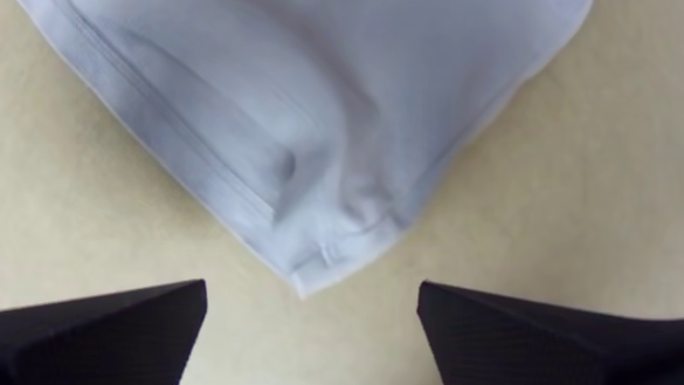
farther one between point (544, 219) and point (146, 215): point (544, 219)
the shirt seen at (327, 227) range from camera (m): 0.147
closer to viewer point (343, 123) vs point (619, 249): point (343, 123)
